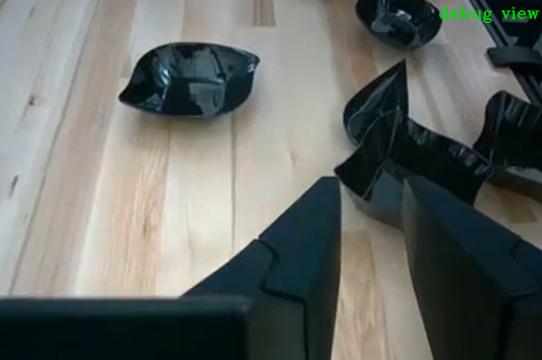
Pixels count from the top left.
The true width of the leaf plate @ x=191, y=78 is 89 mm.
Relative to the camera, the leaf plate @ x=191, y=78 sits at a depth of 369 mm.
